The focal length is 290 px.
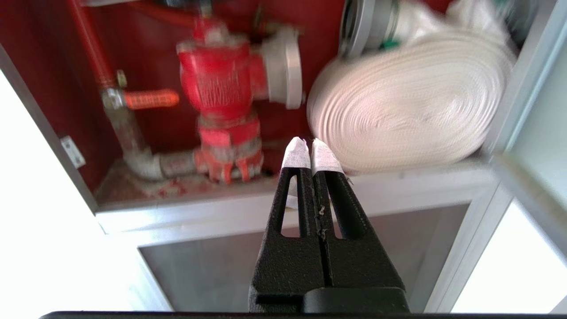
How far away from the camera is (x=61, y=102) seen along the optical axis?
0.37m

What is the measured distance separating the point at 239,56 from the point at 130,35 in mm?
179

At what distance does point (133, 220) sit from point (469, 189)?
519 millimetres

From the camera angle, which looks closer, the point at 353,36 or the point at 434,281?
the point at 353,36

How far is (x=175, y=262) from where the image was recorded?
1.581 ft

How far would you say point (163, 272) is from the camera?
494 millimetres

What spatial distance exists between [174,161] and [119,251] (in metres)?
0.16

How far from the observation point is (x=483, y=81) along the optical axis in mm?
402

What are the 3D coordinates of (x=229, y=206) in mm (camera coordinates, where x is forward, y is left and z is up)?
(422, 83, -66)

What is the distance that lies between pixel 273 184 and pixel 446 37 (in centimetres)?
30.5

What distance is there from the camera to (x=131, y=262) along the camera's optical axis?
46.8 centimetres

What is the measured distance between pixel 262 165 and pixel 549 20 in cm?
39.6

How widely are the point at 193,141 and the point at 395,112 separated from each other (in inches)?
13.14

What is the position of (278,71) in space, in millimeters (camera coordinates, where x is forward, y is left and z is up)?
(368, 10, 113)

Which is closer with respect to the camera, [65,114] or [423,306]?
[65,114]

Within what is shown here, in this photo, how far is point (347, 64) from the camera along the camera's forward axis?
38.8 cm

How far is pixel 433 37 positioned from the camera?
37.2 centimetres

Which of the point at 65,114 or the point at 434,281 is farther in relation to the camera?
the point at 434,281

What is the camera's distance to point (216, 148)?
424mm

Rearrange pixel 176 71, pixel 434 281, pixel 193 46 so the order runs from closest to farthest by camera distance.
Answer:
pixel 193 46
pixel 176 71
pixel 434 281

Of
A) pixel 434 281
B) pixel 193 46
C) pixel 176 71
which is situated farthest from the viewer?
pixel 434 281

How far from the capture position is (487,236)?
0.54 m

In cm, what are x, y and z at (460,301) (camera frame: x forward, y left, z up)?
(67.0, -40.4, -32.7)
